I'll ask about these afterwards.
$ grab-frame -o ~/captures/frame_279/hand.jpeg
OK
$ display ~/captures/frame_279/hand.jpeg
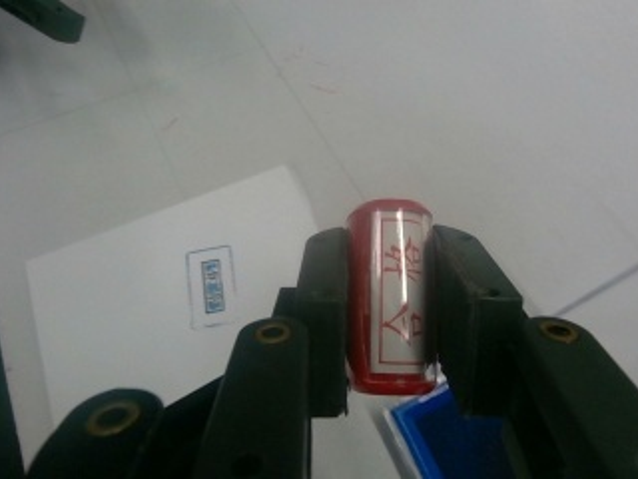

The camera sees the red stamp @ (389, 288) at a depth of 89 millimeters.
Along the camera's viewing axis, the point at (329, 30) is 321 millimeters out.
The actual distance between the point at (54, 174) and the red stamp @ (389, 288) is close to 250 millimeters.
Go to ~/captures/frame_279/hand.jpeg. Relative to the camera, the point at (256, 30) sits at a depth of 322 millimeters.
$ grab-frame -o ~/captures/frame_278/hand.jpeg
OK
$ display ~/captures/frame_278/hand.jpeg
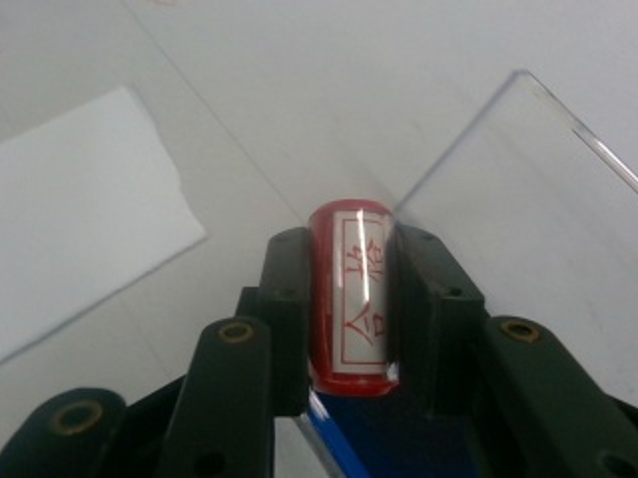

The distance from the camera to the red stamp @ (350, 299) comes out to 87 millimeters.
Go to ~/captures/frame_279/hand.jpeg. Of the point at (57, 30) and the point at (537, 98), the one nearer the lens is the point at (57, 30).
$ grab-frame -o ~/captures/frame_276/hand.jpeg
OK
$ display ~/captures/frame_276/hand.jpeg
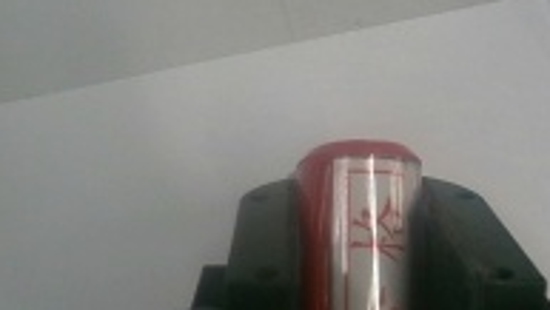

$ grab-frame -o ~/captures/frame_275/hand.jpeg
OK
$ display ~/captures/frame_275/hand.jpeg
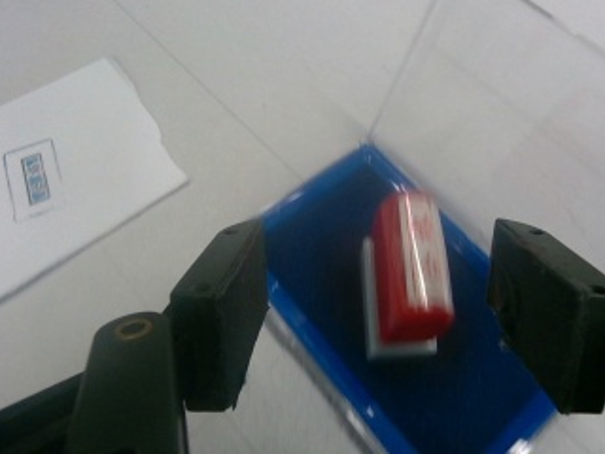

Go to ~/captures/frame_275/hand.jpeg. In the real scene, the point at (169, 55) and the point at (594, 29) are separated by 270 millimeters, point to point.
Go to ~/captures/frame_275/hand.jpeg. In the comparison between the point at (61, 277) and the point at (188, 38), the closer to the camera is the point at (61, 277).
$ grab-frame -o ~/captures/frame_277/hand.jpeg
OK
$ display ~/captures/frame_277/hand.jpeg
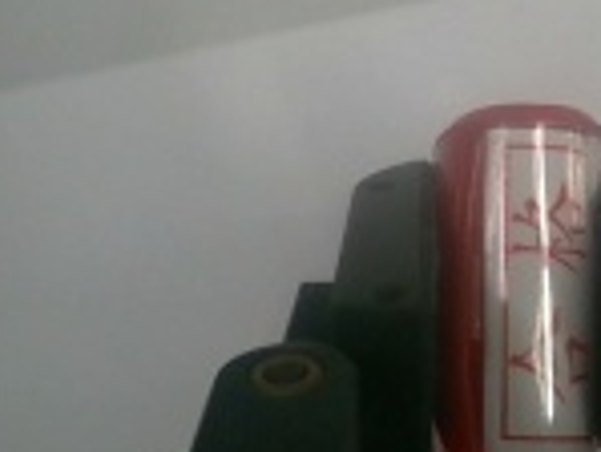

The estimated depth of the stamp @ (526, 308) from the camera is 87 millimeters.
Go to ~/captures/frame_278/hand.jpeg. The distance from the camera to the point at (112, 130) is 230 millimeters.
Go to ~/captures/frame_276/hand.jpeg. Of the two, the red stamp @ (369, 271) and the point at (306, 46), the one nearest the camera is the red stamp @ (369, 271).
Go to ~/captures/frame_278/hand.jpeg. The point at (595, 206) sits 231 millimeters from the camera.
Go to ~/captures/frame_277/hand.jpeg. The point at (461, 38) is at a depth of 152 millimeters.
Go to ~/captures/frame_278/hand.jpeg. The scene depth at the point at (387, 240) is 92 millimeters.
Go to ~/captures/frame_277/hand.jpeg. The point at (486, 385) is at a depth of 87 millimeters.
